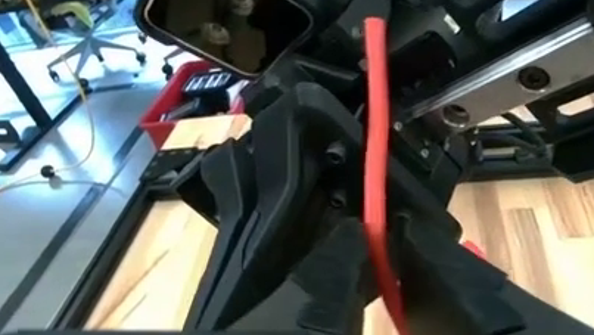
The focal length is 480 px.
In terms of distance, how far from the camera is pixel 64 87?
3.132 meters

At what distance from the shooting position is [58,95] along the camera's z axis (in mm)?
3070

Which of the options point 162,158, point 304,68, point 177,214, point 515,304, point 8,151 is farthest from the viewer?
point 8,151

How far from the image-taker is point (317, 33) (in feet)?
0.452

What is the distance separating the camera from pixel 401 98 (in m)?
0.121

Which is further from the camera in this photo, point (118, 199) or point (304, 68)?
point (118, 199)

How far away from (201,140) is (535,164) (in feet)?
1.394

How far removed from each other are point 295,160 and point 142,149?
7.788ft

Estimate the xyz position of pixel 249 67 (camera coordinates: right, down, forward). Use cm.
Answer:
(-1.6, -3.4, 16.3)

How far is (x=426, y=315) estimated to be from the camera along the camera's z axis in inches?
3.13

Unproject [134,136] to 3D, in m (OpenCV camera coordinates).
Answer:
(-0.822, -0.158, 2.487)

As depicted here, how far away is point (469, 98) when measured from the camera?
0.103 meters

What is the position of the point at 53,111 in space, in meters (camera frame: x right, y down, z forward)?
(-1.435, -0.332, 2.907)

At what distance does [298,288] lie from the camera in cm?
7.1

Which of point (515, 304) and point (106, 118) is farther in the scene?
point (106, 118)

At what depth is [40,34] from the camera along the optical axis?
348.9cm

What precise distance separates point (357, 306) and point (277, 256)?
0.142 ft

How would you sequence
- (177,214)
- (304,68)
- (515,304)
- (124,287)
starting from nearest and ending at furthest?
1. (515,304)
2. (304,68)
3. (124,287)
4. (177,214)

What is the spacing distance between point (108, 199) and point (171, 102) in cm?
53.2

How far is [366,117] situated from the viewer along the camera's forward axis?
0.399ft

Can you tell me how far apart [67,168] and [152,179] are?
2.013 m

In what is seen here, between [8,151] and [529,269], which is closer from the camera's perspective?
[529,269]

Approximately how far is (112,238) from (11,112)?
2.867 m
